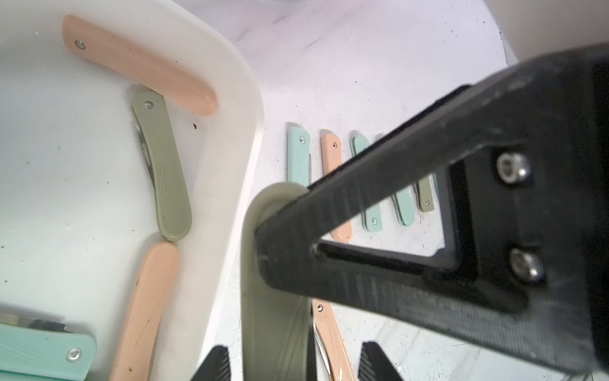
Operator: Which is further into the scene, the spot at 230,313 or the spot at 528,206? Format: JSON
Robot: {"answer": "spot at 230,313"}
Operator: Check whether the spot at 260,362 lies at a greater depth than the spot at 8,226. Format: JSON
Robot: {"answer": false}
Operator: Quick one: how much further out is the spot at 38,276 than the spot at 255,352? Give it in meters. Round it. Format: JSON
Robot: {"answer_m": 0.07}
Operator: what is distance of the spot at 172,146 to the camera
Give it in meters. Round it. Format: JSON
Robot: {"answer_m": 0.21}
